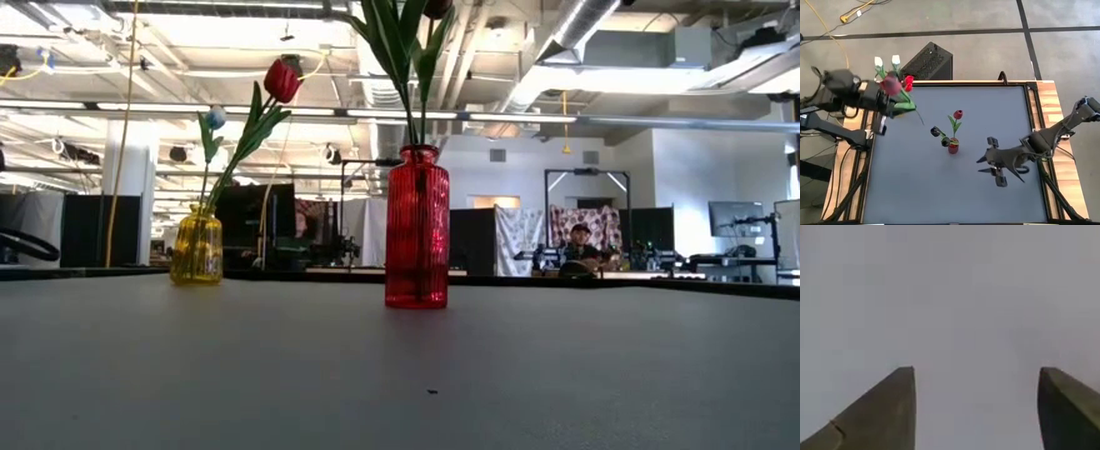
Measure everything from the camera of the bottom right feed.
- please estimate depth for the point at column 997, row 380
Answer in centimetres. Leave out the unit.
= 34.8
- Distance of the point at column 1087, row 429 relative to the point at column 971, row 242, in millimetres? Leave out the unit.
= 355
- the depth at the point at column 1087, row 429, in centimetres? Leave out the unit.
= 7.9
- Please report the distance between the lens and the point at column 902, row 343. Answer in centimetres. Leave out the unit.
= 36.9
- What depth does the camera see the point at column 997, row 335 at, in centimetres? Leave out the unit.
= 36.7
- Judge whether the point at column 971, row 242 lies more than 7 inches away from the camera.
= Yes.
